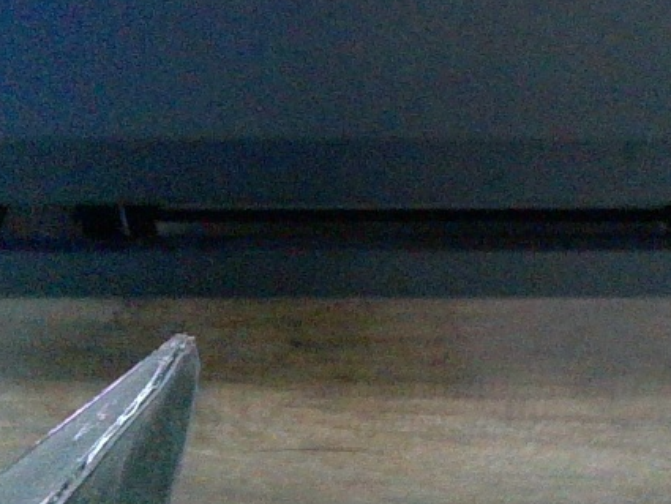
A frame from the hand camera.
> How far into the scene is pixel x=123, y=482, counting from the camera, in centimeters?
8.3 centimeters.
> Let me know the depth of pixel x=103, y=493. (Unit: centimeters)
7.9 centimeters.
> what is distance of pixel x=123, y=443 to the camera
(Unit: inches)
3.2 inches.
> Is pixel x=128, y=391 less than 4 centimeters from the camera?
No.
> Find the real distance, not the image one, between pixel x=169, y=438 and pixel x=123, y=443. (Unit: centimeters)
1.4 centimeters.
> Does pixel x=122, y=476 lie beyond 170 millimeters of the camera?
No.
